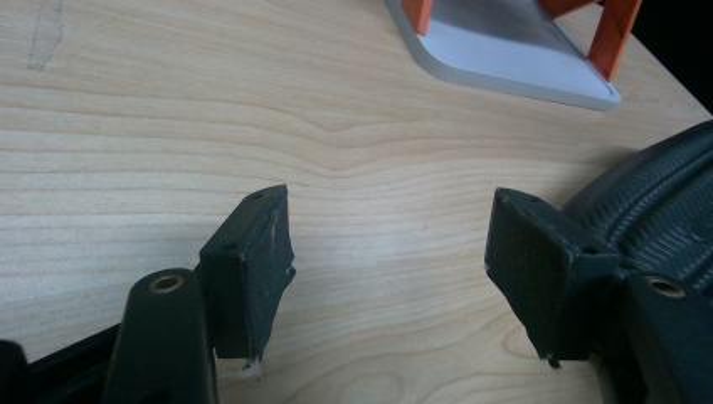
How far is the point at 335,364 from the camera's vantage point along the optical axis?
124 mm

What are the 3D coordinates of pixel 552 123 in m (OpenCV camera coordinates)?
(0.158, -0.063, 0.293)

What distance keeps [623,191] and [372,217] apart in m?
0.141

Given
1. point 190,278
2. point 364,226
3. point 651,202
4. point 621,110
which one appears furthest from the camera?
point 621,110

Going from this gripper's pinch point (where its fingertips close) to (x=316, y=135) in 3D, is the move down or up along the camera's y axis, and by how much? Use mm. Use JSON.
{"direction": "up", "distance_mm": 40}

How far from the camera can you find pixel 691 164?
0.220 metres

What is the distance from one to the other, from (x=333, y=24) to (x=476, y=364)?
0.721 feet

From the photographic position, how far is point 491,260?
100 mm

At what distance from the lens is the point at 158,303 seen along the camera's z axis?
63 millimetres

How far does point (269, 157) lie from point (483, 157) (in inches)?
5.33

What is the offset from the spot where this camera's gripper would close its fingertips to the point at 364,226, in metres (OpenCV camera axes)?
(-0.006, 0.003, 0.048)

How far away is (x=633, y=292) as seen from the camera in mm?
63

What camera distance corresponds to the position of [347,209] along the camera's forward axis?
16.3 cm

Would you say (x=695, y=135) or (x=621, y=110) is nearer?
(x=695, y=135)

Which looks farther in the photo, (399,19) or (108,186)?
(399,19)

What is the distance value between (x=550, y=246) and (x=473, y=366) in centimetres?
8.9

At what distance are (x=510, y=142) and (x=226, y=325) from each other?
0.232 m

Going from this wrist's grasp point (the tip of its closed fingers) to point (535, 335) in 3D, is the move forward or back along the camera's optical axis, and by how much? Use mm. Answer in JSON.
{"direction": "back", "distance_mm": 33}

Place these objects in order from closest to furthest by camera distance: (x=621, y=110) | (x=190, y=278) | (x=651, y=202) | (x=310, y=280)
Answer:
(x=190, y=278) → (x=310, y=280) → (x=651, y=202) → (x=621, y=110)

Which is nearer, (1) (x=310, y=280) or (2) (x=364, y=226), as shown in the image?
(1) (x=310, y=280)

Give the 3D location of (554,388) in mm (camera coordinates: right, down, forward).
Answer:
(84, 79, 153)

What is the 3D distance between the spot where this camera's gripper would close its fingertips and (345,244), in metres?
0.042

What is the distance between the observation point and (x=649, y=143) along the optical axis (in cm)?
35.7

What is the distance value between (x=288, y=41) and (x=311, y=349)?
173mm

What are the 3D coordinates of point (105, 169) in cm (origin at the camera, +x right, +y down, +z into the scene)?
(-9.0, -1.2, 13.0)

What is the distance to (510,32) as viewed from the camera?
13.51 inches

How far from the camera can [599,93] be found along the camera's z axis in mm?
343
